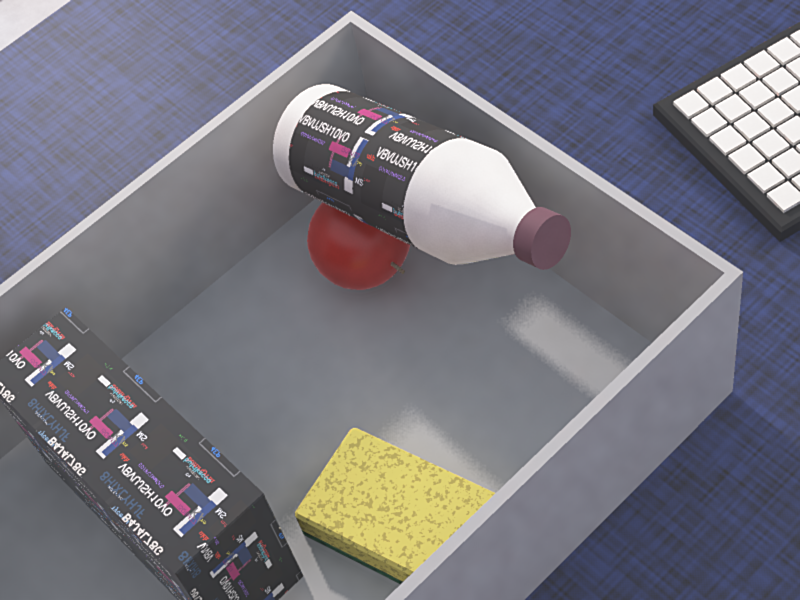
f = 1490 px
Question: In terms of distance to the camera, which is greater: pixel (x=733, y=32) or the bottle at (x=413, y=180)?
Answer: pixel (x=733, y=32)

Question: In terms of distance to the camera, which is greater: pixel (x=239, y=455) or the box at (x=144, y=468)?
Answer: pixel (x=239, y=455)

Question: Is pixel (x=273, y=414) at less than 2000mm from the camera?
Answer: Yep

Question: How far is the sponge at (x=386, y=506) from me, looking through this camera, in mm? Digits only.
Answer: 818

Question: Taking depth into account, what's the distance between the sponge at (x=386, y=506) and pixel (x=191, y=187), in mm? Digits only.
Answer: 225

